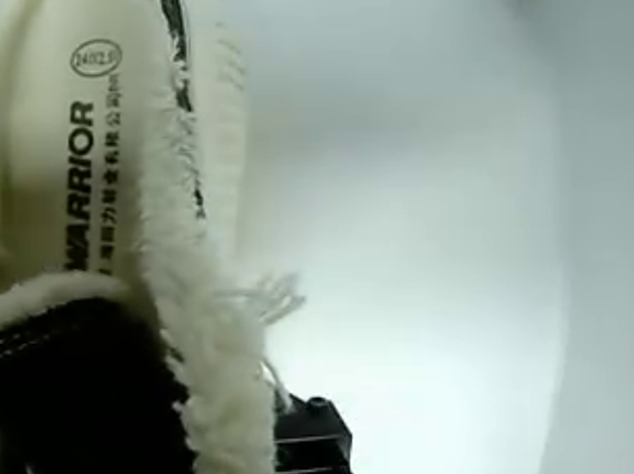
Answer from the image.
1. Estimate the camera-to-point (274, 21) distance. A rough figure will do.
Approximately 17 centimetres
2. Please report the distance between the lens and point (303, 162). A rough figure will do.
Approximately 17 centimetres
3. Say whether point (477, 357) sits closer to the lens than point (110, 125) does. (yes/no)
No
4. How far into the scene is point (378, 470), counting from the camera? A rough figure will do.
Approximately 19 centimetres
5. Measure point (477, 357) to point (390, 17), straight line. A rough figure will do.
Approximately 16 centimetres
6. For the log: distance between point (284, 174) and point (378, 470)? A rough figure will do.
Approximately 14 centimetres
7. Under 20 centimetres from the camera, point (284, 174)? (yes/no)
Yes
